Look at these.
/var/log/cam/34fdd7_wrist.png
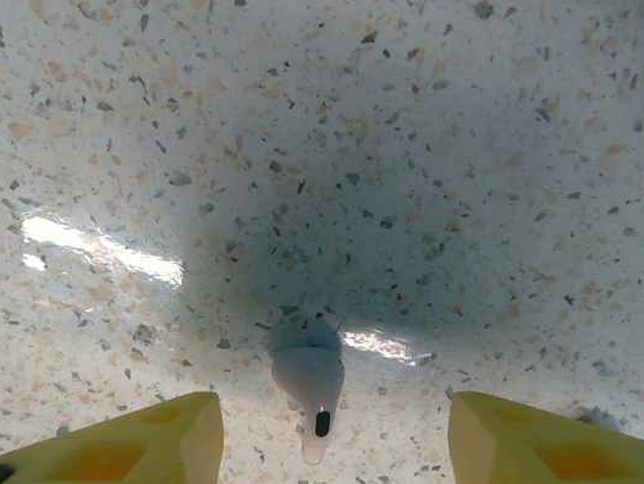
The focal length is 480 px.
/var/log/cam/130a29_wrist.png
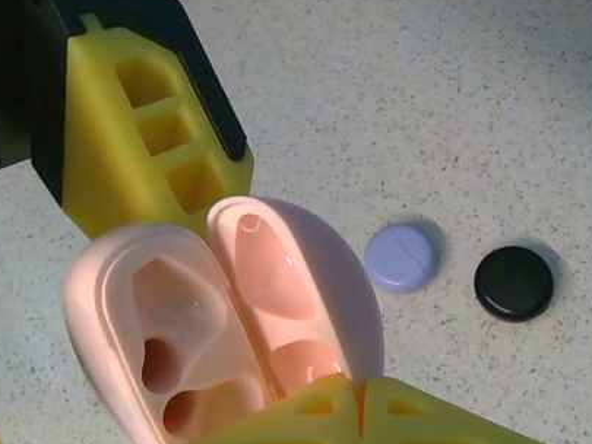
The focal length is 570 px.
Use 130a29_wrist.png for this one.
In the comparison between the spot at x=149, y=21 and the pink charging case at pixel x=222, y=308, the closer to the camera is the pink charging case at pixel x=222, y=308.
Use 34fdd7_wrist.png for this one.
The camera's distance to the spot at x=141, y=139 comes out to 9.9cm.
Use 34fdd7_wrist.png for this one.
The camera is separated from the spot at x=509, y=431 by 7.2cm.
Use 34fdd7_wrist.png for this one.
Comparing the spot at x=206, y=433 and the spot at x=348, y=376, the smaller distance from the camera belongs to the spot at x=206, y=433.
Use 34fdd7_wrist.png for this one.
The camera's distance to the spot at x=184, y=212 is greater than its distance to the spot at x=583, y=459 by 3.3cm.
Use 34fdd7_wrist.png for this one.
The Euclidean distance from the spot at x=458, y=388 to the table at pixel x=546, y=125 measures 6.5cm.
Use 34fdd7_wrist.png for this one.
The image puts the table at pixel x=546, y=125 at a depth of 9.9cm.
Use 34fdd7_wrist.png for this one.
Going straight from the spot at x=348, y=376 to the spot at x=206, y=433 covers 4.1cm.
